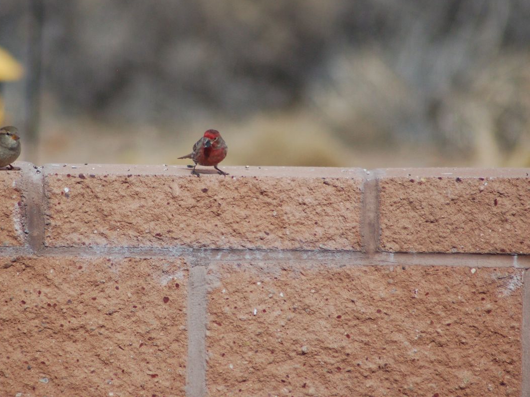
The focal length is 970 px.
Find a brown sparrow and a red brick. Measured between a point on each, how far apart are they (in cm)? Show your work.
Brown sparrow: at (1, 149), depth ≈ 131.7 cm
Red brick: at (204, 206), depth ≈ 127.6 cm
Offset across the image ≈ 28.6 cm
Depth offset = 131.7 − 127.6 = 4.1 cm
Total distance = √(offset across the image² + depth offset²) = √(28.6² + 4.1²) = 28.9 cm
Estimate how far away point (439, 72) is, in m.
1.72
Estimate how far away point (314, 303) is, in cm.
128.6
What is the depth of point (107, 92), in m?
1.71
